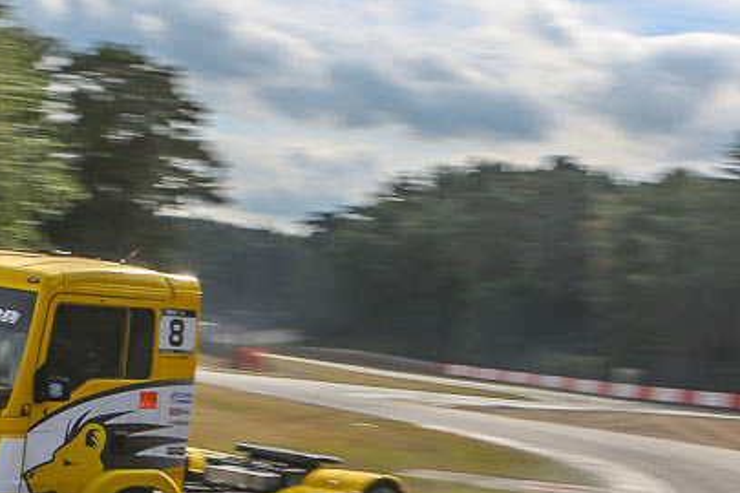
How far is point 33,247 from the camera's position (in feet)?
119

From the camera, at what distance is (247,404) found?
41.7 meters

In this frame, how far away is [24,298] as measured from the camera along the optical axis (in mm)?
12242

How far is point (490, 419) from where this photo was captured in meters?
46.3

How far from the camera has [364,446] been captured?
34129mm

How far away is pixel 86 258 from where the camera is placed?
43.7 feet

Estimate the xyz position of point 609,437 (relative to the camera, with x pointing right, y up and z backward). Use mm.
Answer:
(5897, -4752, -43055)

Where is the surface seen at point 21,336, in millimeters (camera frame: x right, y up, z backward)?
(-2546, -665, -12142)

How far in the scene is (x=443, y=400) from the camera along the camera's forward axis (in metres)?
53.4

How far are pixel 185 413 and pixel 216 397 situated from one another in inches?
1126

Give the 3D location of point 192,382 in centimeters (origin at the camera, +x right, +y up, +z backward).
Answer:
(-142, -109, -1348)

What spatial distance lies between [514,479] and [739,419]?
26.6 meters

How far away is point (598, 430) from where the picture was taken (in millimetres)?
45807

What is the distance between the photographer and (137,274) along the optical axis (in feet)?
43.0
